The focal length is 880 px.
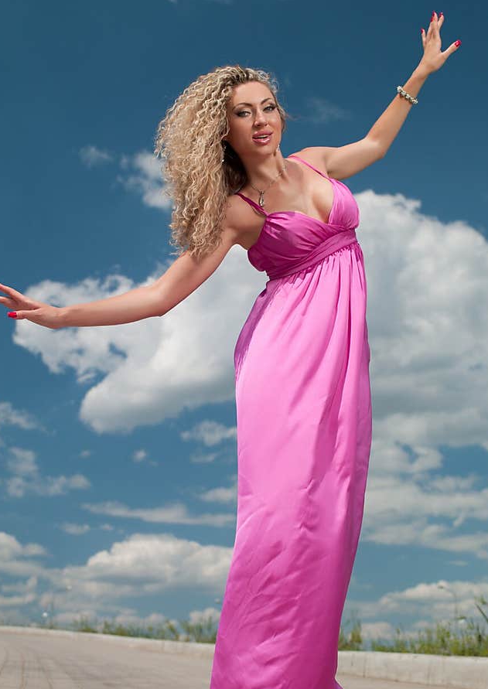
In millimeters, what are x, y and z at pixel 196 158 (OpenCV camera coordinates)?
(-200, -781, 3758)

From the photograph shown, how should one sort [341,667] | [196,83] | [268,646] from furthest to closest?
[341,667] > [196,83] > [268,646]

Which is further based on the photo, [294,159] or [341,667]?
[341,667]

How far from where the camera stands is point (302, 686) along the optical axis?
3.18 metres

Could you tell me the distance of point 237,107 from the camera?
389cm

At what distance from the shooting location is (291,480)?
3.36m

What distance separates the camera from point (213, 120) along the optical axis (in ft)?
12.5

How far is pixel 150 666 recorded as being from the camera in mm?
9681

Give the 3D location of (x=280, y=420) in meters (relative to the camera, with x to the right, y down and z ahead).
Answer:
(0.14, 0.30, 3.48)

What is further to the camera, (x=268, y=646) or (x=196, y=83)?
(x=196, y=83)

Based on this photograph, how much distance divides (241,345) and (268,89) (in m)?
1.15

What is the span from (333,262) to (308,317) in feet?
1.06

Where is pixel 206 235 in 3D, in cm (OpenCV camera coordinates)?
(-15, -45, 369)

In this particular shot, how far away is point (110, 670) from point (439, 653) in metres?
3.29

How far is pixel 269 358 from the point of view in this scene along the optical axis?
3.62 m

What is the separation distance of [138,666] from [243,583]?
675cm

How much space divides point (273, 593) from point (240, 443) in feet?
2.06

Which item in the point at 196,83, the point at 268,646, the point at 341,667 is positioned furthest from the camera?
the point at 341,667

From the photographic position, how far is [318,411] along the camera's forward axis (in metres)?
3.45

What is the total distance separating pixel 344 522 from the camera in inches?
133

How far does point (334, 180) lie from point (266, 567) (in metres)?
1.76

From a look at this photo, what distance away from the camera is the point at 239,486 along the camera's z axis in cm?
353
